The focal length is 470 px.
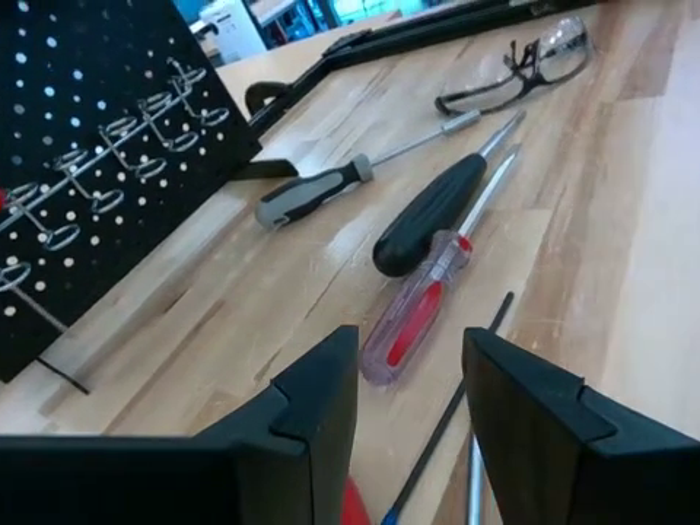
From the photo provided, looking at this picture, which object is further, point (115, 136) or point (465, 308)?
point (115, 136)

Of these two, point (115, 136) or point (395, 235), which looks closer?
point (395, 235)

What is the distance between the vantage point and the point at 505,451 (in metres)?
0.079

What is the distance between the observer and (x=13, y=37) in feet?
1.118

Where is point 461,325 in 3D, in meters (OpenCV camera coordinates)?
(0.057, 0.033, 0.240)

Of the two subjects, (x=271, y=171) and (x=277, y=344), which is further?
(x=271, y=171)

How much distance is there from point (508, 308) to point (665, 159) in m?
0.139

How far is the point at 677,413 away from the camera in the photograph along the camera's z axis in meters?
0.166

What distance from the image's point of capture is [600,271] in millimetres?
229

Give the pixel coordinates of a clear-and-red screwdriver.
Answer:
[414,309]

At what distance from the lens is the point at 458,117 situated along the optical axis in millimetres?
401

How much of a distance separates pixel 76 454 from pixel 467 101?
0.453 meters

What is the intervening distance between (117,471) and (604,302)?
8.85 inches

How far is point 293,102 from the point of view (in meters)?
0.665

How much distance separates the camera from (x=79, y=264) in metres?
0.378

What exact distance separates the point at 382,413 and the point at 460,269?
0.304 feet

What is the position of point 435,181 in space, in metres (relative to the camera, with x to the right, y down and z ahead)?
(0.056, -0.053, 0.308)

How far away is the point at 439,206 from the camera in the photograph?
0.291 meters
